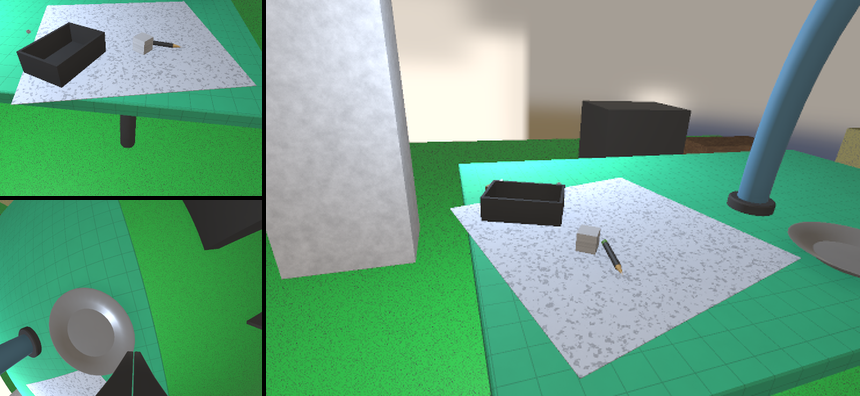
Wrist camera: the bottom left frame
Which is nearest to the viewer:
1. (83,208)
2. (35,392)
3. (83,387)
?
(83,208)

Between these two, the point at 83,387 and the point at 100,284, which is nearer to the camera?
the point at 100,284

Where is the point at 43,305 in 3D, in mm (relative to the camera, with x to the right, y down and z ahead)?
(-211, 15, 236)

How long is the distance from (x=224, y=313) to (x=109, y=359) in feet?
4.460

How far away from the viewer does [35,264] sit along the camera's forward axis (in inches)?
9.07

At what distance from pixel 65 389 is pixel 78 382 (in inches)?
3.11

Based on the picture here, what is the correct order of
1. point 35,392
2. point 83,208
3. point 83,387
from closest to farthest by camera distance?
1. point 83,208
2. point 83,387
3. point 35,392

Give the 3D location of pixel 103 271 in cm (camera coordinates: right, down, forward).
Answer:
(-5.2, -5.2, 22.1)

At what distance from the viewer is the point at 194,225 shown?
3.293ft

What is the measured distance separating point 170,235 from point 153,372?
117.5cm

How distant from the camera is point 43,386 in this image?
0.863ft

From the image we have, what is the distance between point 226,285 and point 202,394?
1576mm

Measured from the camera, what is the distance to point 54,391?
0.260m

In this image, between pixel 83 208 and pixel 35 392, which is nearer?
pixel 83 208

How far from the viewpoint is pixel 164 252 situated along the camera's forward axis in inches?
41.46

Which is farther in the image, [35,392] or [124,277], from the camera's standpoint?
[35,392]

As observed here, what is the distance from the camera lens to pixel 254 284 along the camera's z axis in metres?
0.988

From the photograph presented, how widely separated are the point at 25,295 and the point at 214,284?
1.412m

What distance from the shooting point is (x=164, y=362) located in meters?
1.133

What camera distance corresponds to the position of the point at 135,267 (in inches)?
8.56

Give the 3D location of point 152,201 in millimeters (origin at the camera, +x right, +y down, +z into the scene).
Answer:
(223, -1063, 1011)

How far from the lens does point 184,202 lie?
96.3 cm

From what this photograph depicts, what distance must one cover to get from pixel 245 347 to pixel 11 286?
229.2 centimetres
